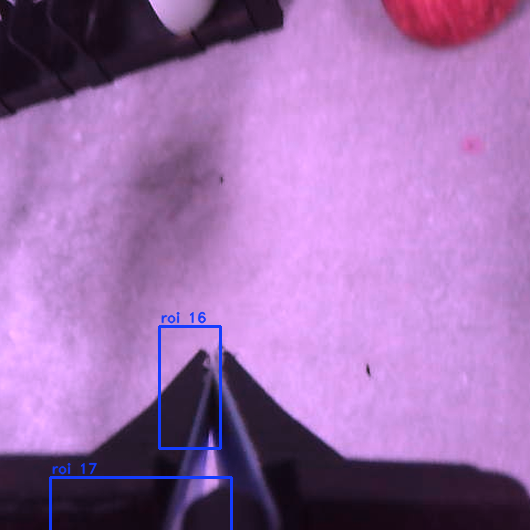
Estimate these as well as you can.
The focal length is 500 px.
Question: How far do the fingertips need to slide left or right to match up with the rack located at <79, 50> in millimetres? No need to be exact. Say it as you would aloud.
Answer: Left: one hundred nineteen millimetres.

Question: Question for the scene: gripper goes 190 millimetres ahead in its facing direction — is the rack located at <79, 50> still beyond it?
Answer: Yes.

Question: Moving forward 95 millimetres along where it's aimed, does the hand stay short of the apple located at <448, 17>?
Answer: Yes.

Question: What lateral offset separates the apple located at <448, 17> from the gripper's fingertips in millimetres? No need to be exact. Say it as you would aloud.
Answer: Right: one hundred seventeen millimetres.

